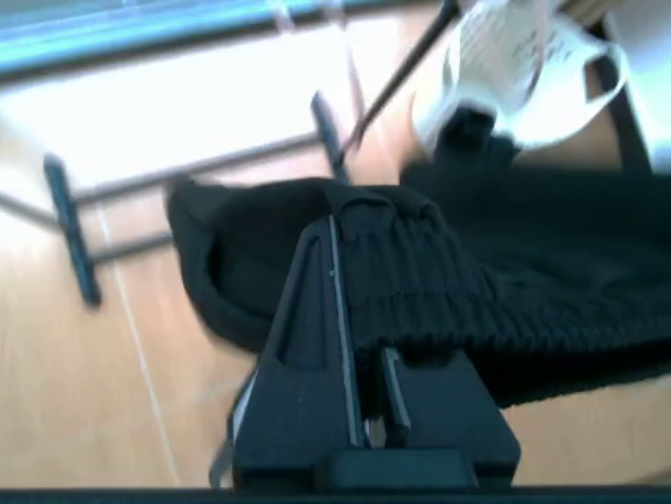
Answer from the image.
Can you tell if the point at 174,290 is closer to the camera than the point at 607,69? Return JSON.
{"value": true}

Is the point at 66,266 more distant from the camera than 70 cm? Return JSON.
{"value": true}

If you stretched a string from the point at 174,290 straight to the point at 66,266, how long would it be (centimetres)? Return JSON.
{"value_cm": 27.9}

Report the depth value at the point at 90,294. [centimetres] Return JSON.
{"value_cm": 112.9}

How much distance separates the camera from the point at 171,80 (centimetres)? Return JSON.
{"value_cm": 125.5}

